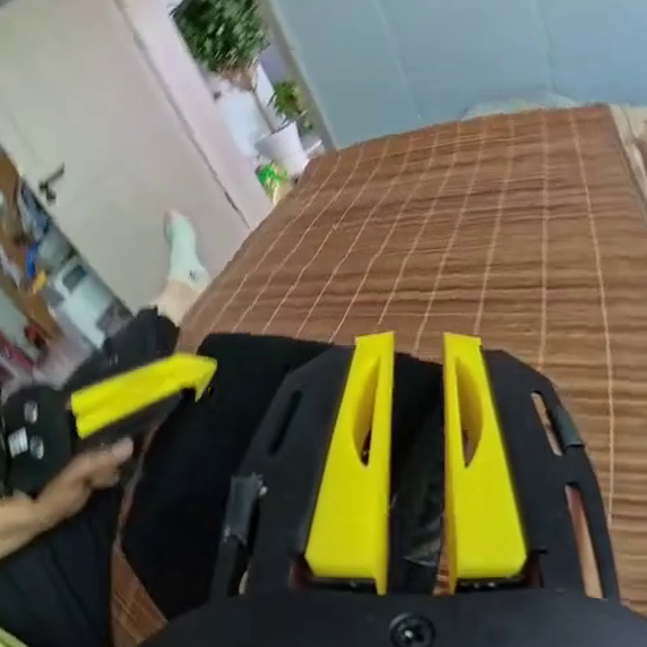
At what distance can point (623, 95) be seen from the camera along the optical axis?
0.893 metres

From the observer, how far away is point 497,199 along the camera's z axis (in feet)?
1.762

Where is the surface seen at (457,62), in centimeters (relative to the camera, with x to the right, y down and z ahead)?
(44.3, -101.6, 116.8)

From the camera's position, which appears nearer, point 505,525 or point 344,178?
point 505,525

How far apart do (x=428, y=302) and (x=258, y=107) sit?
3.050 meters

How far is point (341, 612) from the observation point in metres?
0.046

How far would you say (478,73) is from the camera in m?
1.155

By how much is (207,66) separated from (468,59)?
204.1cm

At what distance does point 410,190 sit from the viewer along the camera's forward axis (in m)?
0.689

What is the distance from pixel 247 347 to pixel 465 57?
1.385 metres

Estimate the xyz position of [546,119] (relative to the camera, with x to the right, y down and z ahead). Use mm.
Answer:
(453, -467, 645)

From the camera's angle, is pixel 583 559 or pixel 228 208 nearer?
pixel 583 559

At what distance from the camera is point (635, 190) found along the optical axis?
0.402 m

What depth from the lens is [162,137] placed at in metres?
1.988

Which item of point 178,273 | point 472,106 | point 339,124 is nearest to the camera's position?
point 178,273

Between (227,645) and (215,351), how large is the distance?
431 mm

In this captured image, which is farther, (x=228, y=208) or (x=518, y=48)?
(x=228, y=208)

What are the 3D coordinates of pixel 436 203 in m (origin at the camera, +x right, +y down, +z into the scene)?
(0.188, -0.213, 0.610)

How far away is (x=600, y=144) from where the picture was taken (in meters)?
0.518

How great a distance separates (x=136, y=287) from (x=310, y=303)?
1.793 meters

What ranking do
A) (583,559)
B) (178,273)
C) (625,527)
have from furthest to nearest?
(178,273) > (625,527) > (583,559)

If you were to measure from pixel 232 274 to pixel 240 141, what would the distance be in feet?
8.077

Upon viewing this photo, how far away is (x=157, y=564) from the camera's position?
0.324 metres
